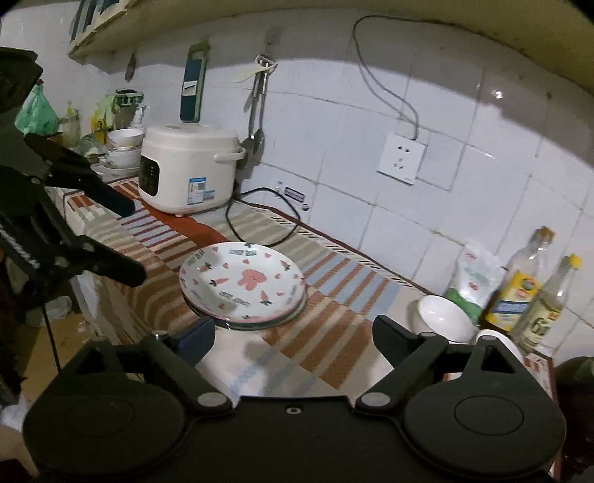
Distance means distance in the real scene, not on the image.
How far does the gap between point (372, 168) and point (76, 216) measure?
0.767m

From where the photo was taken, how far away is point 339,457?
4.1 centimetres

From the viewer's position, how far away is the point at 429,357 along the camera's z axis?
73 mm

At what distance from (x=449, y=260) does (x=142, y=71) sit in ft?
4.588

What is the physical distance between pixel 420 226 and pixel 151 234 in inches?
23.62

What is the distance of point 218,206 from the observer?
75.2 cm

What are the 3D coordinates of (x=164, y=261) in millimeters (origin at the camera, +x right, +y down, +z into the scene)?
(-249, 6, 498)

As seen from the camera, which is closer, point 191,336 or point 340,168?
point 191,336

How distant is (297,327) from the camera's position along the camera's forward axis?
42.6 centimetres

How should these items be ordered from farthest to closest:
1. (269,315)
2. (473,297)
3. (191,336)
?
(473,297)
(269,315)
(191,336)

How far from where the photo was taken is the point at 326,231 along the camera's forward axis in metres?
0.707

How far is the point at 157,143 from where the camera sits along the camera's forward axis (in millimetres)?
548

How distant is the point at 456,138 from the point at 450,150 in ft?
0.101

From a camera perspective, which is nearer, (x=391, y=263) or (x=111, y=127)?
(x=391, y=263)

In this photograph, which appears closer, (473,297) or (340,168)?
(473,297)

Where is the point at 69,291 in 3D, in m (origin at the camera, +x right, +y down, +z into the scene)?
(-1.294, 0.194, 1.210)

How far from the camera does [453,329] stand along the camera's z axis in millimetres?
436

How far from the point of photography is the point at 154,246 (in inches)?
20.96

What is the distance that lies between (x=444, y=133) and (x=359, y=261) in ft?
1.144

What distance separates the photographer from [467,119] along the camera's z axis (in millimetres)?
419

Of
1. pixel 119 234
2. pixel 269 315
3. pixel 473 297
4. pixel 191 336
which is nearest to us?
pixel 191 336

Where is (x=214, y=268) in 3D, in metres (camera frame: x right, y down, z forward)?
(-0.137, 0.018, 0.474)

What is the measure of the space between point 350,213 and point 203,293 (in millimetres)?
400
